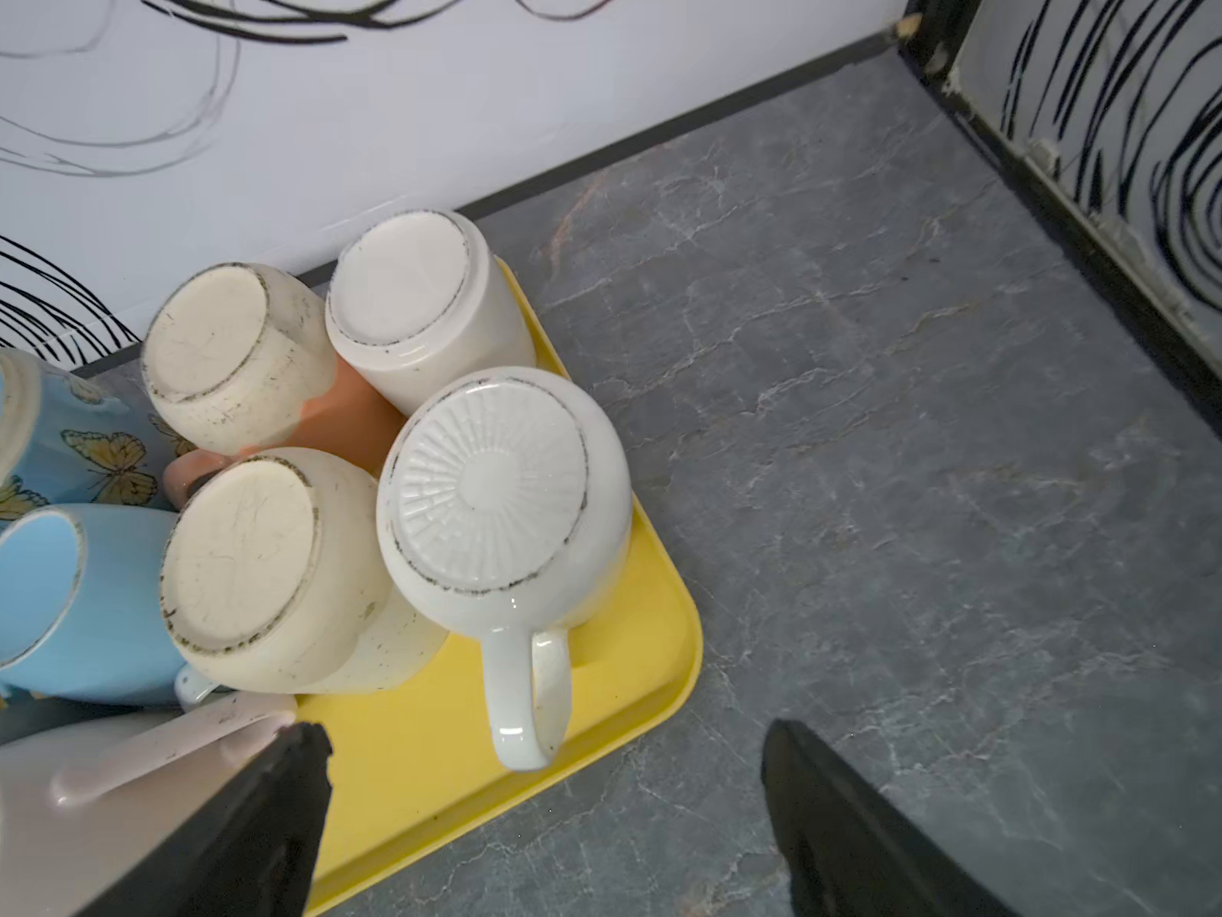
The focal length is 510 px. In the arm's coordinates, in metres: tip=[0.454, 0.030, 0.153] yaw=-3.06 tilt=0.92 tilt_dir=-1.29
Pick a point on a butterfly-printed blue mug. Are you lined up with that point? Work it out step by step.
Butterfly-printed blue mug: at (6, 437)
Going straight down, the gripper lands at: (623, 723)
Error right in the picture ≈ -0.229 m
Error up in the picture ≈ 0.100 m
Picture right, in the arm's axes = (cos(yaw), sin(yaw)) = (cos(-3.06), sin(-3.06)) = (-0.997, -0.082)
Picture up, in the arm's axes = (-sin(yaw), cos(yaw)) = (0.082, -0.997)
Move = error right × picture right + error up × picture up = -0.229 × (-0.997, -0.082) + 0.100 × (0.082, -0.997) = (0.237, -0.081) m
Target = tip + move = (0.454, 0.030) + (0.237, -0.081) = (0.691, -0.051) m
Length of the move = √(0.237² + (-0.081)²) = 0.250 m
Lined up (within 0.02 m)? 0.250 ≥ 0.02, so no
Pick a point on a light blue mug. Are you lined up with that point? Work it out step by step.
Light blue mug: at (62, 628)
Going straight down, the gripper lands at: (623, 723)
Error right in the picture ≈ -0.183 m
Error up in the picture ≈ 0.030 m
Picture right, in the arm's axes = (cos(yaw), sin(yaw)) = (cos(-3.06), sin(-3.06)) = (-0.997, -0.082)
Picture up, in the arm's axes = (-sin(yaw), cos(yaw)) = (0.082, -0.997)
Move = error right × picture right + error up × picture up = -0.183 × (-0.997, -0.082) + 0.030 × (0.082, -0.997) = (0.185, -0.015) m
Target = tip + move = (0.454, 0.030) + (0.185, -0.015) = (0.639, 0.015) m
Length of the move = √(0.185² + (-0.015)²) = 0.186 m
Lined up (within 0.02 m)? 0.186 ≥ 0.02, so no
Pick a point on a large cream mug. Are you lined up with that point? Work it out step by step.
Large cream mug: at (286, 613)
Going straight down, the gripper lands at: (623, 723)
Error right in the picture ≈ -0.099 m
Error up in the picture ≈ 0.033 m
Picture right, in the arm's axes = (cos(yaw), sin(yaw)) = (cos(-3.06), sin(-3.06)) = (-0.997, -0.082)
Picture up, in the arm's axes = (-sin(yaw), cos(yaw)) = (0.082, -0.997)
Move = error right × picture right + error up × picture up = -0.099 × (-0.997, -0.082) + 0.033 × (0.082, -0.997) = (0.101, -0.025) m
Target = tip + move = (0.454, 0.030) + (0.101, -0.025) = (0.555, 0.005) m
Length of the move = √(0.101² + (-0.025)²) = 0.104 m
Lined up (within 0.02 m)? 0.104 ≥ 0.02, so no
